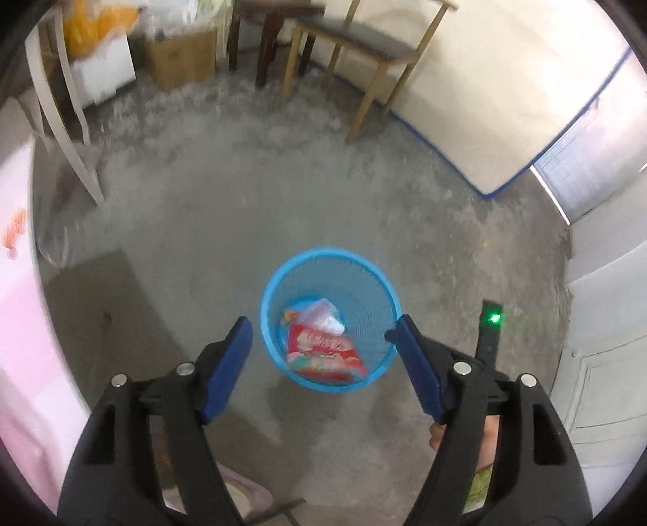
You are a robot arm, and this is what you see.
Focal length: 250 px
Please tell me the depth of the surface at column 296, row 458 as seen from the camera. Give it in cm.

45.5 cm

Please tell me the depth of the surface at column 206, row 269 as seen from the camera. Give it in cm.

58.0 cm

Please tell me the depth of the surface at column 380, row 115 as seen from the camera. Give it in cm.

103.7 cm

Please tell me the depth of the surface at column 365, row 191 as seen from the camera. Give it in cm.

80.5 cm

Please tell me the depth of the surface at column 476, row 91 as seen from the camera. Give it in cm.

71.3 cm

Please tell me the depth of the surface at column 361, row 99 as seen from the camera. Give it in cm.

105.8 cm

